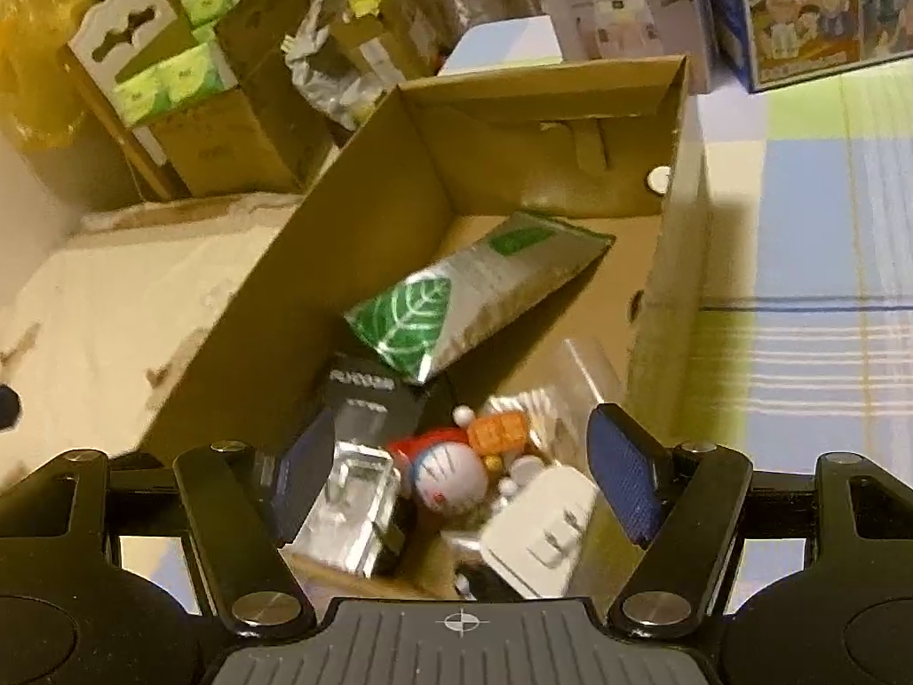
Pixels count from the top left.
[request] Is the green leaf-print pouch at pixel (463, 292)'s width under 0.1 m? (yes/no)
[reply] Yes
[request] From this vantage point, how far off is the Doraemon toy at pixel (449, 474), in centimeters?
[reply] ~31.1 cm
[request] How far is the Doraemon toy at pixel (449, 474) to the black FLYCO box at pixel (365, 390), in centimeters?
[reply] ~8.7 cm
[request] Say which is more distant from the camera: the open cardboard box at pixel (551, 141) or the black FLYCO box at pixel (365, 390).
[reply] The open cardboard box
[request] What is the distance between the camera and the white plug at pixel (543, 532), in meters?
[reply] ~0.283 m
